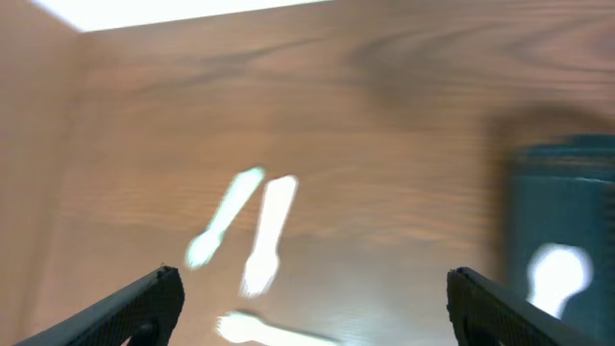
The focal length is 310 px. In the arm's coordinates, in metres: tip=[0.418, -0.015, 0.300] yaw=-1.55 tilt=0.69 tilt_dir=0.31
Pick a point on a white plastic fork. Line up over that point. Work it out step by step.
White plastic fork: pixel (259, 270)
Where the gripper would land: (365, 248)
Gap right in the image ≈ -0.141 m
Gap up in the image ≈ -0.031 m
Image right, in the arm's axes = (cos(yaw), sin(yaw)) = (cos(-1.55), sin(-1.55)) = (0.021, -1.000)
Image up, in the arm's axes = (-sin(yaw), cos(yaw)) = (1.000, 0.021)
Move = gap right × image right + gap up × image up = -0.141 × (0.021, -1.000) + (-0.031) × (1.000, 0.021) = (-0.034, 0.140) m
Target = tip + move = (0.418, -0.015) + (-0.034, 0.140) = (0.384, 0.125) m
Distance to move = √((-0.034)² + 0.140²) = 0.144 m
Lined up before the move (within 0.02 m)? 0.144 ≥ 0.02, so no
